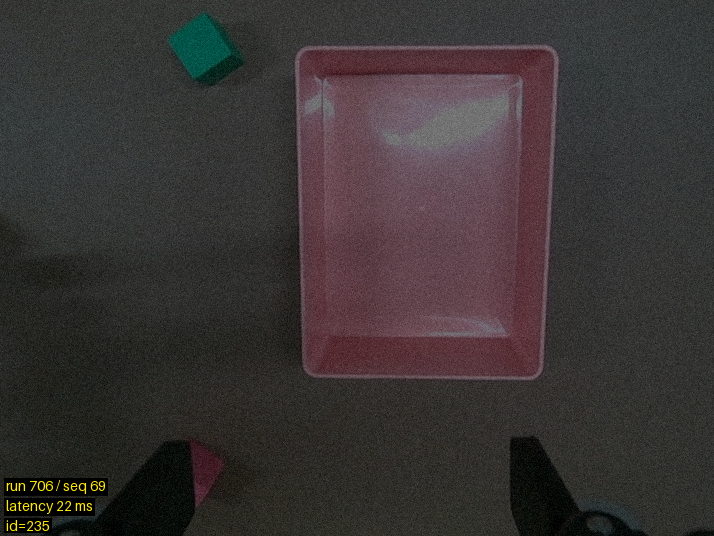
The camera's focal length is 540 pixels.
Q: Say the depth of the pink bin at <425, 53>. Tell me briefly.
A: 49.7 centimeters or so.
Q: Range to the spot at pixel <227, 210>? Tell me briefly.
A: Maybe 62.6 centimeters.
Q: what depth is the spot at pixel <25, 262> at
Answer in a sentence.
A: The depth is 66.0 centimeters.
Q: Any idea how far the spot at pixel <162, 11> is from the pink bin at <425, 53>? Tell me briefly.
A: Somewhere around 30.1 centimeters.
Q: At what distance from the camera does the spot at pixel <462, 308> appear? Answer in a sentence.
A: I'd say 62.5 centimeters.
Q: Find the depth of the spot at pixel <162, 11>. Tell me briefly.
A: Looks like 58.7 centimeters.
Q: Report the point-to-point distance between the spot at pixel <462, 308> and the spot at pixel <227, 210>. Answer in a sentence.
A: That's roughly 29.4 centimeters.
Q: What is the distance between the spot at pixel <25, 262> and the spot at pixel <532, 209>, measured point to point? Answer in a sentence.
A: I'd say 59.0 centimeters.
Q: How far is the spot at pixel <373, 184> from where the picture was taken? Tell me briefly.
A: Roughly 60.5 centimeters from the viewpoint.
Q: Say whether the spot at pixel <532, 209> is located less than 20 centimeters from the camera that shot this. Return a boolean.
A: False
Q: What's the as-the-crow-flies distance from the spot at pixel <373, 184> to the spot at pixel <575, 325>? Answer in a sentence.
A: My estimate is 28.6 centimeters.
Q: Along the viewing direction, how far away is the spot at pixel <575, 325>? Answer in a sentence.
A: That's 61.6 centimeters.
